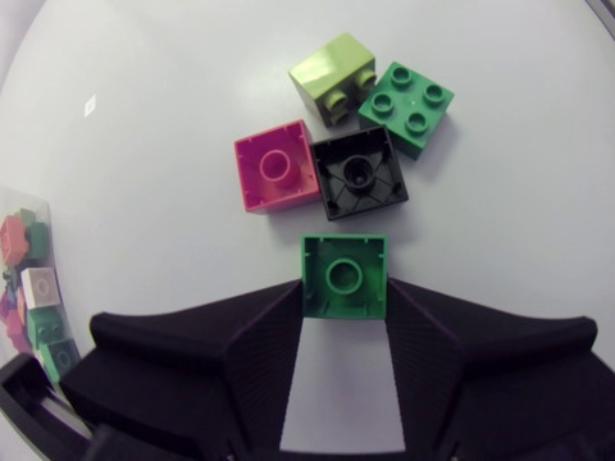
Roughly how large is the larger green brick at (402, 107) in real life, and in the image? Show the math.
Actual size ≈ 3.0 cm
Edge pixels: (373, 90), (436, 128)
Size in pixels = √((436 − 373)² + (128 − 90)²) = 74 px
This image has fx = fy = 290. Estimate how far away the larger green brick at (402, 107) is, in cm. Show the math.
Depth = focal length × actual size / size in pixels = 290 × 3.0 / 74 = 11.8 cm
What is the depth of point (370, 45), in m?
0.139
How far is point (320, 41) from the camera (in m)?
0.142
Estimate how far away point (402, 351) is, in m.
0.081
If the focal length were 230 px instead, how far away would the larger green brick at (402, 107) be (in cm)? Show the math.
Depth = focal length × actual size / size in pixels = 230 × 3.0 / 74 = 9.3 cm
